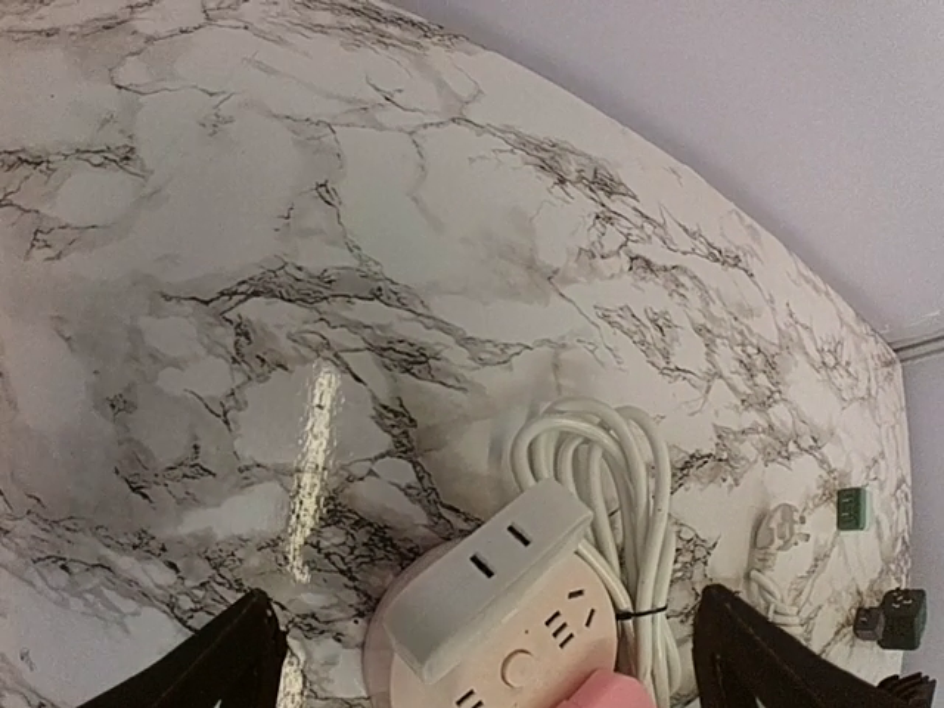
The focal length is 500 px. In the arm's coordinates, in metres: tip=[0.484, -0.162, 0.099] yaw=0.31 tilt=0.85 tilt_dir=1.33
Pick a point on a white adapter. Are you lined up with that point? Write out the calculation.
White adapter: at (440, 620)
Where the gripper would land if lowered vertically: (448, 606)
Error right in the image ≈ -0.001 m
Error up in the image ≈ -0.004 m
Image right, in the arm's axes = (cos(yaw), sin(yaw)) = (cos(0.31), sin(0.31)) = (0.952, 0.305)
Image up, in the arm's axes = (-sin(yaw), cos(yaw)) = (-0.305, 0.952)
Move = error right × image right + error up × image up = -0.001 × (0.952, 0.305) + (-0.004) × (-0.305, 0.952) = (0.000, -0.004) m
Target = tip + move = (0.484, -0.162) + (0.000, -0.004) = (0.484, -0.166) m
Length of the move = √(0.000² + (-0.004)²) = 0.004 m
Lined up (within 0.02 m)? 0.004 < 0.02, so yes
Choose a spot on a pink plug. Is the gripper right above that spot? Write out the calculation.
Pink plug: at (608, 689)
Where the gripper would land if lowered vertically: (448, 606)
Error right in the image ≈ 0.082 m
Error up in the image ≈ -0.052 m
Image right, in the arm's axes = (cos(yaw), sin(yaw)) = (cos(0.31), sin(0.31)) = (0.952, 0.305)
Image up, in the arm's axes = (-sin(yaw), cos(yaw)) = (-0.305, 0.952)
Move = error right × image right + error up × image up = 0.082 × (0.952, 0.305) + (-0.052) × (-0.305, 0.952) = (0.094, -0.024) m
Target = tip + move = (0.484, -0.162) + (0.094, -0.024) = (0.578, -0.186) m
Length of the move = √(0.094² + (-0.024)²) = 0.097 m
Lined up (within 0.02 m)? 0.097 ≥ 0.02, so no
